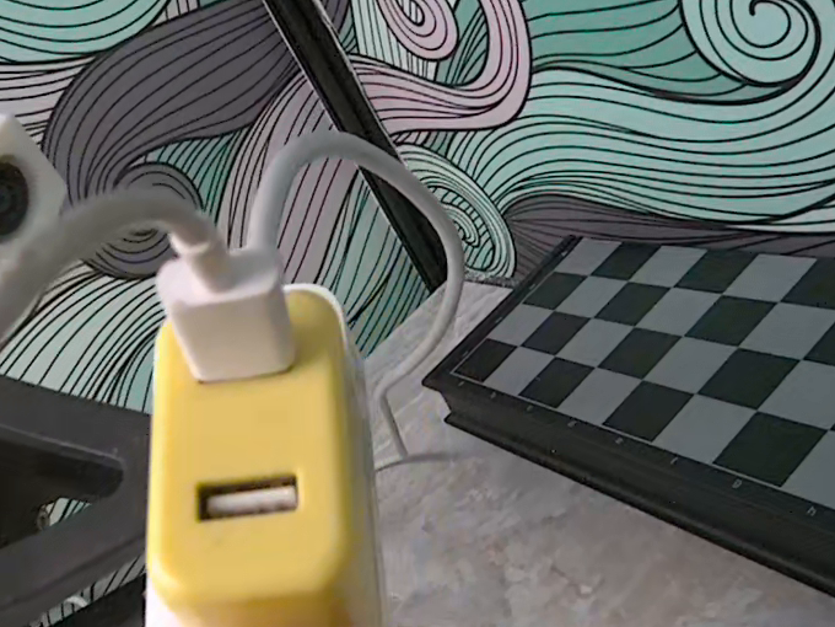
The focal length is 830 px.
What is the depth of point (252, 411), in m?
0.103
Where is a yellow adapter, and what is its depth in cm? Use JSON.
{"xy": [260, 450], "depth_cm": 10.0}
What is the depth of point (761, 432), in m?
0.430
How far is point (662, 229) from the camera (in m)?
0.626
